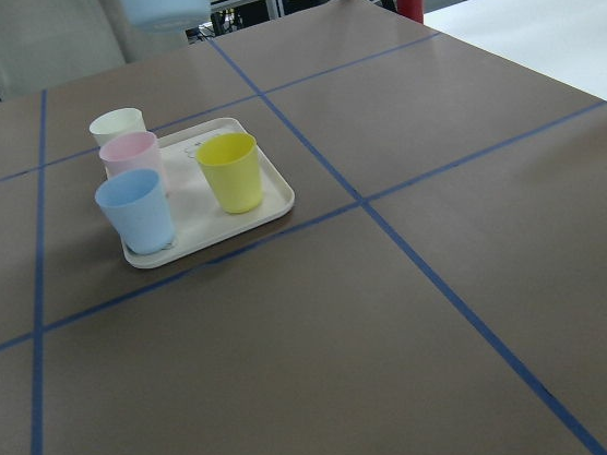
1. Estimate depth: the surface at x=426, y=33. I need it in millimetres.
1026
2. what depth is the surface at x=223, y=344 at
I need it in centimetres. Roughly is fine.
50
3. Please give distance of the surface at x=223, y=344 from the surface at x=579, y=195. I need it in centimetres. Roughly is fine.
43
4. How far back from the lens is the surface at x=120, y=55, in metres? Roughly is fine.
1.69
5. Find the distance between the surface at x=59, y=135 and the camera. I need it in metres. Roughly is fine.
0.94
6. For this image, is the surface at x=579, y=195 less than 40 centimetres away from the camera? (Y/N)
N
